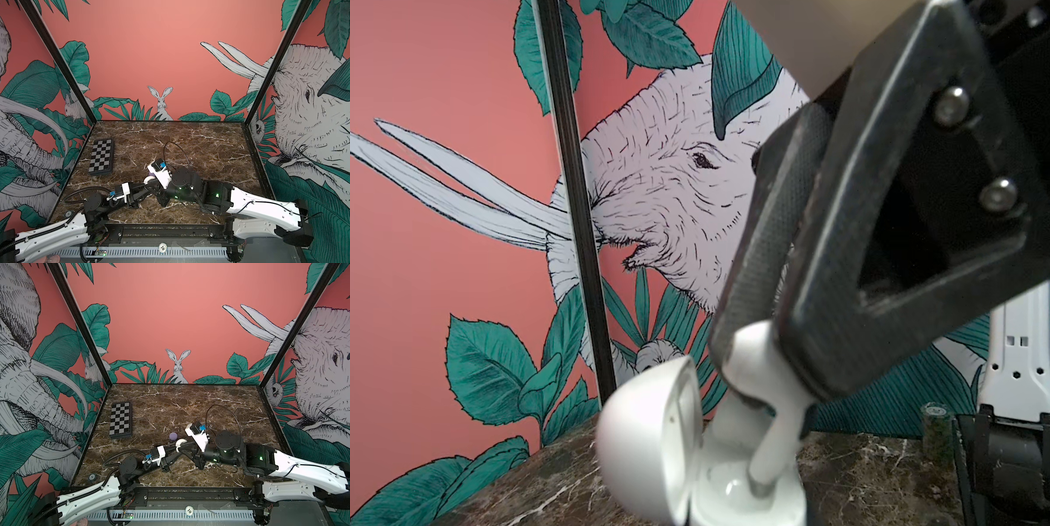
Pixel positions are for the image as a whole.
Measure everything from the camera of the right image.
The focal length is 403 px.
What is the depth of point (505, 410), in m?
0.760
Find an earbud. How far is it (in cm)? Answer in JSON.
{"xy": [756, 361], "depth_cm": 6.3}
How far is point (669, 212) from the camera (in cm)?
86.6
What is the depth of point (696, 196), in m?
0.832
